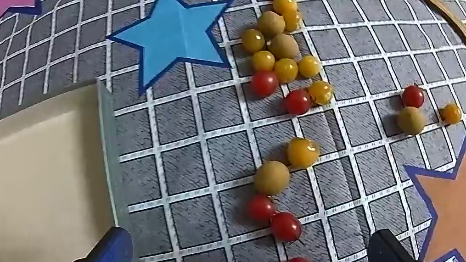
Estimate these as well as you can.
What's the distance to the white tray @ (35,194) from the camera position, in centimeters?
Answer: About 21.2 cm.
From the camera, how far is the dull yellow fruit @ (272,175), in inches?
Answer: 8.0 in from the camera.
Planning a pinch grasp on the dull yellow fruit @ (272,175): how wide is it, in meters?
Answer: roughly 0.026 m
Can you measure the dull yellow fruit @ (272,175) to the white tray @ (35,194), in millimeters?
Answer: Around 223 mm, point to point.
